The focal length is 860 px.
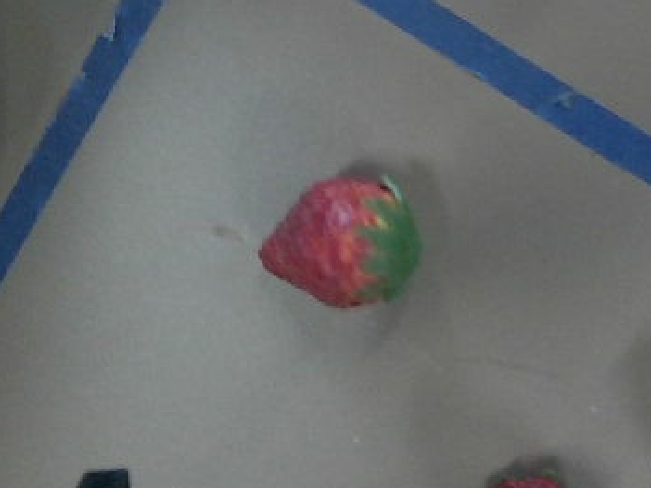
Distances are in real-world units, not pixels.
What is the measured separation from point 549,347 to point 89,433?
4.87 inches

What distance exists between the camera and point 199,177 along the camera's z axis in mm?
217

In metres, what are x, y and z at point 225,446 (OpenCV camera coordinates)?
(-0.027, 0.054, 0.234)

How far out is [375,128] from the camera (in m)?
0.209

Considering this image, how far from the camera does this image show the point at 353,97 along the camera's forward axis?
208 millimetres

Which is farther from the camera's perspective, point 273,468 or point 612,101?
point 273,468

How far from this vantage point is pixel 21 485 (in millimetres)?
244

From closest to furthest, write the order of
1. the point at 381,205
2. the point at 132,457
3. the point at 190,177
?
the point at 381,205, the point at 190,177, the point at 132,457

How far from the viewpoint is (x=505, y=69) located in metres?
0.202

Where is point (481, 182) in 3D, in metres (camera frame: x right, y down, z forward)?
(0.038, -0.015, 0.209)

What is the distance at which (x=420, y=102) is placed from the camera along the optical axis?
206mm

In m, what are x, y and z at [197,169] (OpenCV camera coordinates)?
(-0.032, -0.019, 0.216)

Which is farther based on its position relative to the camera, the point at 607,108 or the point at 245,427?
the point at 245,427

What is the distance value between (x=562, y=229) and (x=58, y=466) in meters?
0.149

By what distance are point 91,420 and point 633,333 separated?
0.143 meters

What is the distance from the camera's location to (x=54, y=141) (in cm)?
21.8

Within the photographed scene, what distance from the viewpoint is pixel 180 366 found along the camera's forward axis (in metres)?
0.230

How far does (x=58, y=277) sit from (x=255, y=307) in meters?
0.052

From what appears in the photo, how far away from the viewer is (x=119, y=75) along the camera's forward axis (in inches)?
8.35

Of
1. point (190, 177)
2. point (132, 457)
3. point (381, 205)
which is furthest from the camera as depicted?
point (132, 457)

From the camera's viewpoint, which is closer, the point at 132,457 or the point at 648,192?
the point at 648,192

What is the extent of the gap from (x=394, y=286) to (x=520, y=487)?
6.1 centimetres
